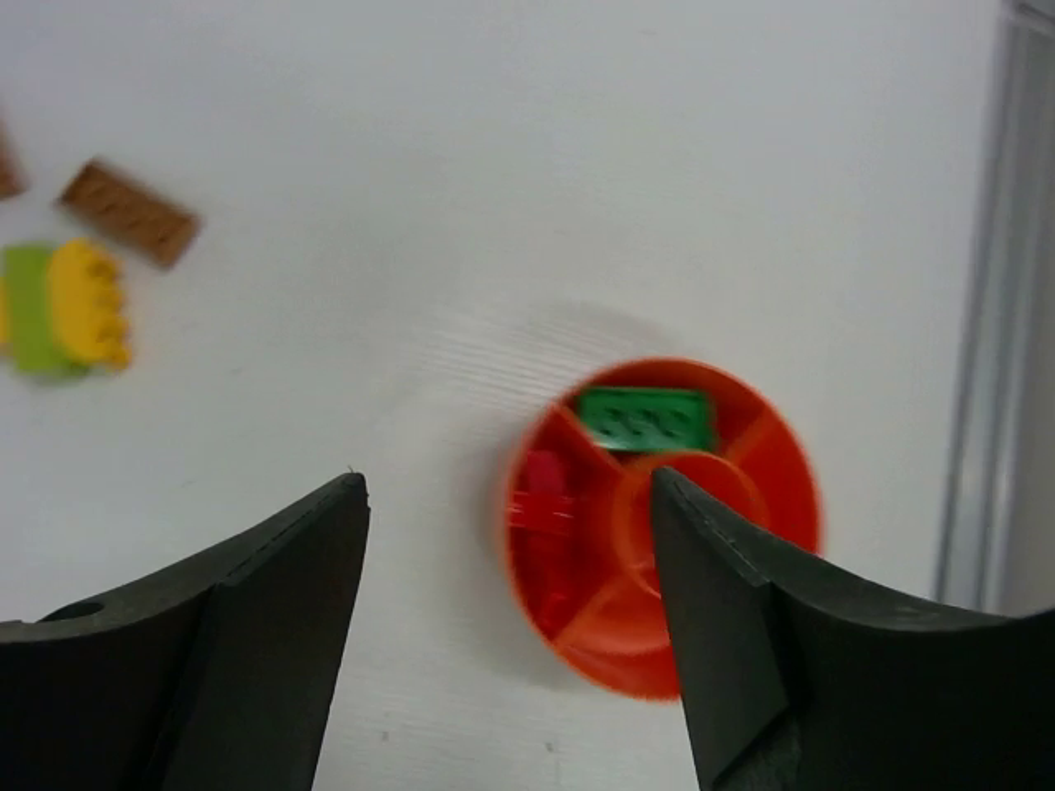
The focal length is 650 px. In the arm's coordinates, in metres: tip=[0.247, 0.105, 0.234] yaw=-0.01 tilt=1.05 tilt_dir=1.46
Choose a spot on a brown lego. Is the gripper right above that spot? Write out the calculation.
Brown lego: at (122, 206)
Spot straight below the gripper: (456, 501)
Offset right in the image ~ -0.178 m
Offset up in the image ~ 0.153 m
Image right, in the arm's axes = (cos(yaw), sin(yaw)) = (cos(-0.01), sin(-0.01)) = (1.000, -0.010)
Image up, in the arm's axes = (-sin(yaw), cos(yaw)) = (0.010, 1.000)
Move = offset right * image right + offset up * image up = -0.178 * (1.000, -0.010) + 0.153 * (0.010, 1.000) = (-0.176, 0.155) m
New position = tip + move = (0.247, 0.105) + (-0.176, 0.155) = (0.071, 0.260) m
Length of the move = sqrt((-0.176)**2 + 0.155**2) = 0.235 m
Lined up (within 0.02 m)? 0.235 >= 0.02, so no
